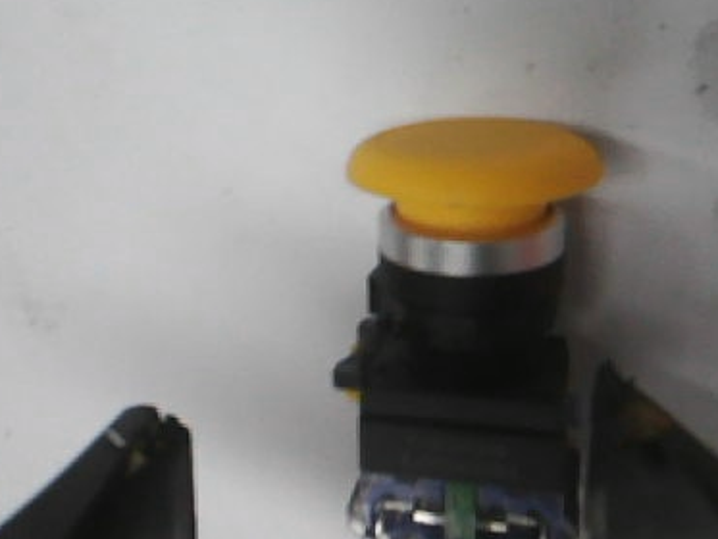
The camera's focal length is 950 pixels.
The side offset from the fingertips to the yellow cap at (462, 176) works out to 1.1 centimeters to the right.
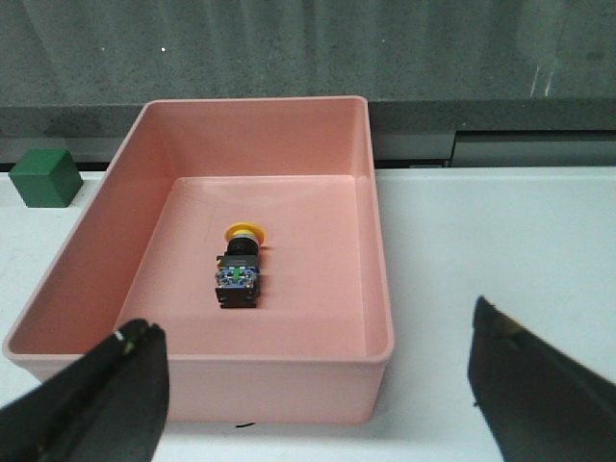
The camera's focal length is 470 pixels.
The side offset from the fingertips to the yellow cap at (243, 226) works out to 6.5 centimeters to the left.
